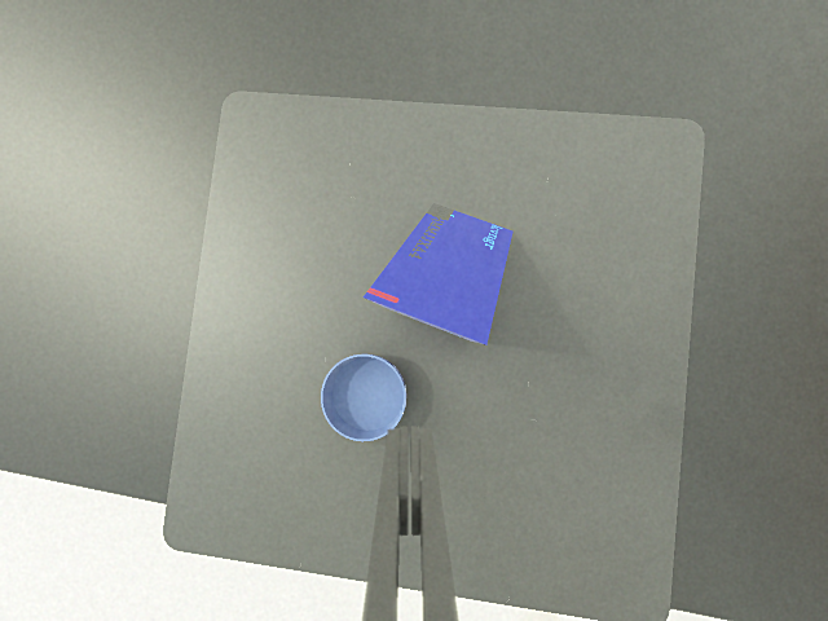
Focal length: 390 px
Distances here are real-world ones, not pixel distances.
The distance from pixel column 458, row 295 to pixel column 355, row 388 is 12.5 cm.
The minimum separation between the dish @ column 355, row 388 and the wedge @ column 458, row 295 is 3.4 cm.
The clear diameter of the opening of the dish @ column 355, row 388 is 5.8 cm.
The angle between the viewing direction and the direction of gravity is 6 degrees.
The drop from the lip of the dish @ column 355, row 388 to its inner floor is 1.9 cm.
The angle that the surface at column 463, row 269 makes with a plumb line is 39 degrees.
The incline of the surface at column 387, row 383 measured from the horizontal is 0 degrees.
